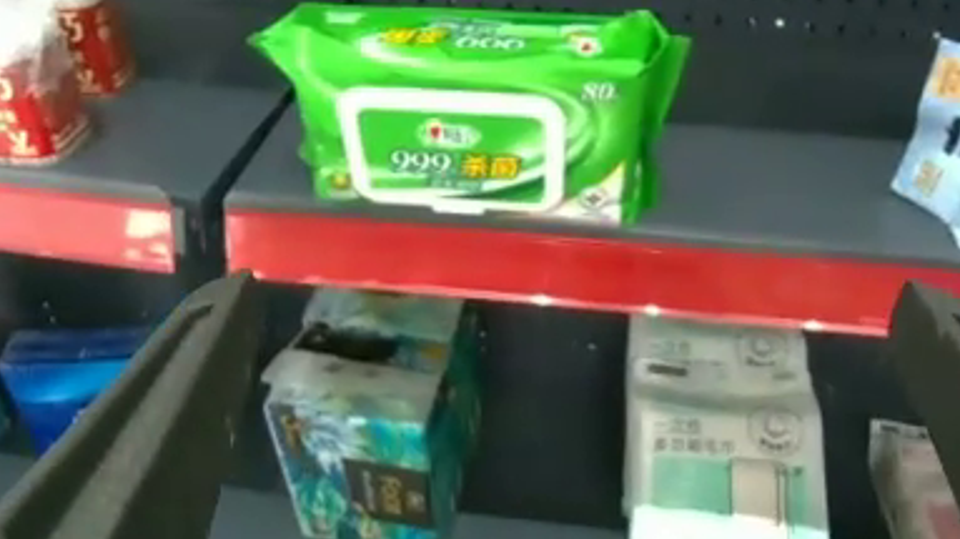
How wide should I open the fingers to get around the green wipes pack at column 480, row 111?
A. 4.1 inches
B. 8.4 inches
A
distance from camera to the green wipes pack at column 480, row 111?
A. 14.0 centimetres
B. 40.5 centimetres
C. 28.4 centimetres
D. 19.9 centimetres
B
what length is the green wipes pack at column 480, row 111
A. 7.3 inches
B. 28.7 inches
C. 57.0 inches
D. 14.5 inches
A
